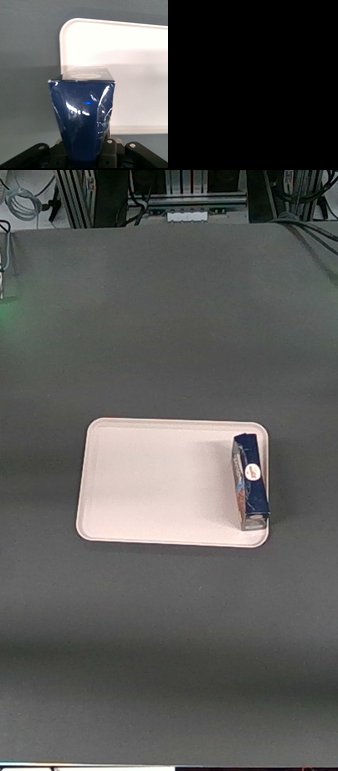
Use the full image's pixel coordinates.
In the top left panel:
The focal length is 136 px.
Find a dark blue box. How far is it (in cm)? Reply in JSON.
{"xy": [82, 119], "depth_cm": 8.3}
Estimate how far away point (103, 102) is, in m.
0.08
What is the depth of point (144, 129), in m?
0.30
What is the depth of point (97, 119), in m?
0.08
